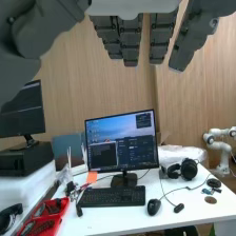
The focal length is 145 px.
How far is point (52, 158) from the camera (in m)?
1.310
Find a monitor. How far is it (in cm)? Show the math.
Pixel: (122, 141)
Edge pixels: (88, 153), (156, 145)
Apparent size = sqrt((156 - 88)**2 + (153 - 145)**2) = 68 px
Actual size ~ 52.6 cm
Distance from the camera = focal length * actual size / apparent size = 145 * 52.6 / 68 = 112.2 cm
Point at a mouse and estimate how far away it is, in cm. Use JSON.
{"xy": [154, 206], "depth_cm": 78.8}
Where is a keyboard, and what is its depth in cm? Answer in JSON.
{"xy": [112, 196], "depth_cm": 95.7}
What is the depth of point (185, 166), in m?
1.009
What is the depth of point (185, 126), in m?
2.525
